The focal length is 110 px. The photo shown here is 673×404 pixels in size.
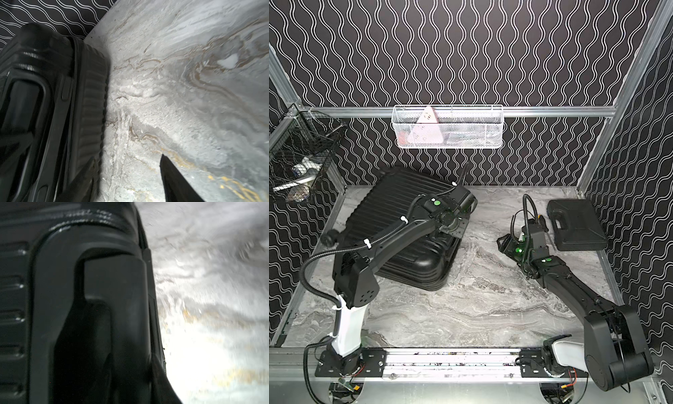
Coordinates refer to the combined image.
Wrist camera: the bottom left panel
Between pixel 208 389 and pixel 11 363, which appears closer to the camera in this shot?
pixel 11 363

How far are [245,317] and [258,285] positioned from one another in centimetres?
6.1

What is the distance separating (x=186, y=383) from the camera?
23.8cm

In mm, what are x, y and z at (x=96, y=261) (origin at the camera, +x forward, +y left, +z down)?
(71, 24, -24)

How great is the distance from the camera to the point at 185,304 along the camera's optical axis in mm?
234

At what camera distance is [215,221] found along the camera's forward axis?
0.727ft

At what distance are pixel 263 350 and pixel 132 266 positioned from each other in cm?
30.2

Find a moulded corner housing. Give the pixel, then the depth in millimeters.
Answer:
(115, 289), 71 millimeters

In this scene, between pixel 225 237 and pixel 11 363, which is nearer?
pixel 11 363

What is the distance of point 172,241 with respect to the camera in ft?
0.77

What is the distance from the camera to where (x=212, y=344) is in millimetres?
228

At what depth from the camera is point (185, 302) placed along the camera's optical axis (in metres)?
0.23

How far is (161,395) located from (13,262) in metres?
0.12

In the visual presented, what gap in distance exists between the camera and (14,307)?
0.07 meters

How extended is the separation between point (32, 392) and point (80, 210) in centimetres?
11.0

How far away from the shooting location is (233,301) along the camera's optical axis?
0.720 feet

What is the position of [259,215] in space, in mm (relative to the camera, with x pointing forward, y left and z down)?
(209, -239, -156)
